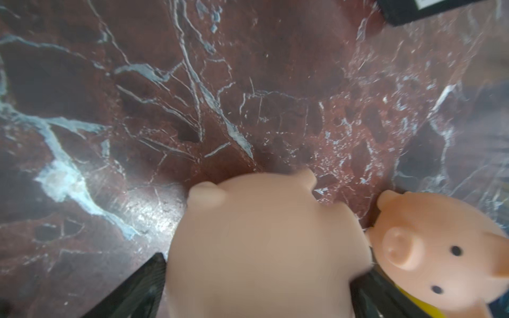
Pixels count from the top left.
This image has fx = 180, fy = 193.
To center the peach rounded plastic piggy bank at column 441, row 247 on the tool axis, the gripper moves 6.4 inches to the right and 1.8 inches down.
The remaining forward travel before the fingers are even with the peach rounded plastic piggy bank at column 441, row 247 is 1.7 inches.
